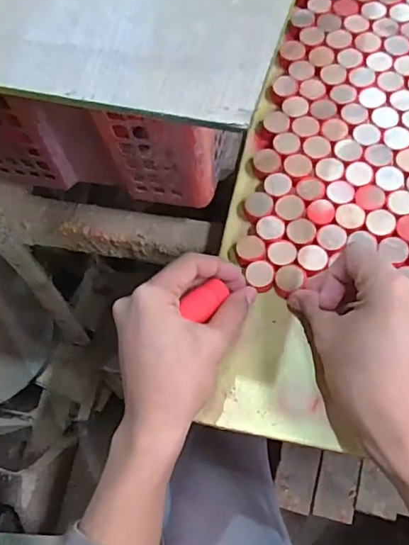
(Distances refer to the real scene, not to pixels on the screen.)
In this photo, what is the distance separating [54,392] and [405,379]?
30.63 inches

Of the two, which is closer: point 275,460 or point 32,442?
point 275,460

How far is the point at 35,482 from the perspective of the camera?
28.33 inches

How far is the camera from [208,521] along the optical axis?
42.5 cm

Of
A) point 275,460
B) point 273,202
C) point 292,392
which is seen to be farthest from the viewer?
point 275,460

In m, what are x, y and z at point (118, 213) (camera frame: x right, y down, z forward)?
(-0.076, -0.049, 0.453)

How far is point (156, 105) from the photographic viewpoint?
0.765ft

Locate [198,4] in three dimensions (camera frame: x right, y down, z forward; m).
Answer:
(-0.003, -0.125, 0.262)

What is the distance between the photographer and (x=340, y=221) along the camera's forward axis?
0.390 metres

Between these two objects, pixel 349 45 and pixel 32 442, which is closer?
pixel 349 45

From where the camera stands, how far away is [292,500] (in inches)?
23.35

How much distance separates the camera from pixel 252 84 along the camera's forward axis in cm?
23.3

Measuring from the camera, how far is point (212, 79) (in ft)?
0.778

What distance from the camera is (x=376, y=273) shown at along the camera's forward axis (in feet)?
0.923

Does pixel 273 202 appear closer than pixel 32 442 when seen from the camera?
Yes

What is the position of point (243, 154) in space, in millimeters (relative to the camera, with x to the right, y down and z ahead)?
(32, -95, 441)

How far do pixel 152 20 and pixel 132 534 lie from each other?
27.7cm

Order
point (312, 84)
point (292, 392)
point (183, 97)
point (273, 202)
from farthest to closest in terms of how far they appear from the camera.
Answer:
point (312, 84) → point (273, 202) → point (292, 392) → point (183, 97)

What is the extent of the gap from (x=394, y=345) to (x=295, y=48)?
30.5 centimetres

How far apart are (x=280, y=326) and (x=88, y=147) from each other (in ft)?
0.638

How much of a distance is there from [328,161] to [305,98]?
0.068m

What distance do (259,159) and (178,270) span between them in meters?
0.141

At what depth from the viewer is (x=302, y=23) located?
485mm
